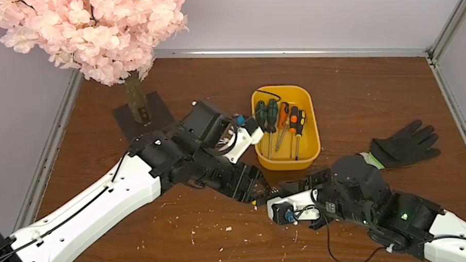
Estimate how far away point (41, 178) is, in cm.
100.1
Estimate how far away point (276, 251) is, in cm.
84.2
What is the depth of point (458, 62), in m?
1.21
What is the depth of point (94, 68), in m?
0.78
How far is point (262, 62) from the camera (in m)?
1.22
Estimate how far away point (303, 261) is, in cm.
82.8
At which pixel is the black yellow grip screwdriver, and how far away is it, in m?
(301, 115), 1.041 m
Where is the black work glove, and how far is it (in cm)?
(413, 143), 100.2 cm
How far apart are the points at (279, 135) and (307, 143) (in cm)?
7.8
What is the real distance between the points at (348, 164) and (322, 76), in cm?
63.5
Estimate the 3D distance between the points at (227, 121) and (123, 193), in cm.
20.0
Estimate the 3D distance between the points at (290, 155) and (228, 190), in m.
0.38
